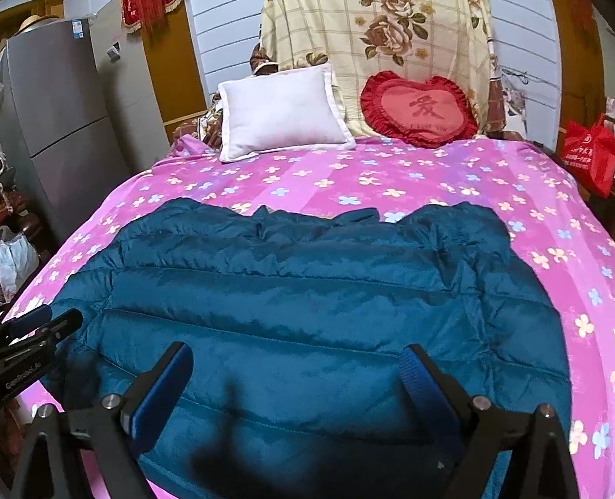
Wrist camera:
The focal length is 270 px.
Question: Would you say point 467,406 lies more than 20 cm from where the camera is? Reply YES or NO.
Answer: NO

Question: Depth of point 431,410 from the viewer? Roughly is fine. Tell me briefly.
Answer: Somewhere near 8 cm.

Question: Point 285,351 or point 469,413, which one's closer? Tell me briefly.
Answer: Looks like point 469,413.

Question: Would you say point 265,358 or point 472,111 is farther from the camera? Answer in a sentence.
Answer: Point 472,111, it's more distant.

